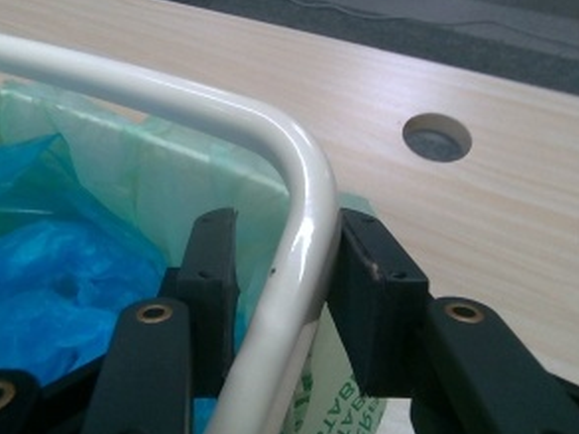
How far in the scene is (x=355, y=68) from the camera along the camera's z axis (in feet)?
1.233

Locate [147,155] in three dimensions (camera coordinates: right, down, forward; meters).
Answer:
(-0.044, -0.019, 0.131)

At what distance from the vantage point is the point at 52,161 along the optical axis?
14.2 centimetres

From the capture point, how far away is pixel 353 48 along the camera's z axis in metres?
0.392

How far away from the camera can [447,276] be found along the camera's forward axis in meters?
0.272

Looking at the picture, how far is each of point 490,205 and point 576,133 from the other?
102mm

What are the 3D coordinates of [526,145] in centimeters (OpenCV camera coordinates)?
(17.1, -5.2, 33.3)

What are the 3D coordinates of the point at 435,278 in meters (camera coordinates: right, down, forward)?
(0.087, 0.037, 0.272)

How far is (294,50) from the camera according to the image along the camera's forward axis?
1.272ft

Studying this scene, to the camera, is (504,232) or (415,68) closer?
(504,232)

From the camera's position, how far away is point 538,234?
11.47 inches

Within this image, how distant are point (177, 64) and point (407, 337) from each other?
35.9 cm

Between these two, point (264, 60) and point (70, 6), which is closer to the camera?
point (264, 60)

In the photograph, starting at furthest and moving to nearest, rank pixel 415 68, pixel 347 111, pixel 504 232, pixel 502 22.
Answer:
pixel 502 22
pixel 415 68
pixel 347 111
pixel 504 232

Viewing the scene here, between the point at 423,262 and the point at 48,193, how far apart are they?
21.5cm

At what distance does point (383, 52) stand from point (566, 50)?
1.362 metres

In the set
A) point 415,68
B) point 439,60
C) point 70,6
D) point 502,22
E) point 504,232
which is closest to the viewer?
point 504,232

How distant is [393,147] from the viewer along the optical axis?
12.92 inches

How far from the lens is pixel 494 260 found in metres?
0.279

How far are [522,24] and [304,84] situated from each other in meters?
1.469

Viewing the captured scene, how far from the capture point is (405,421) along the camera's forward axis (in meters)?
0.227

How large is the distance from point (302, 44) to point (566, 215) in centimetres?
24.7

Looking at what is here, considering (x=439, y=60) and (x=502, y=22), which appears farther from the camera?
(x=502, y=22)
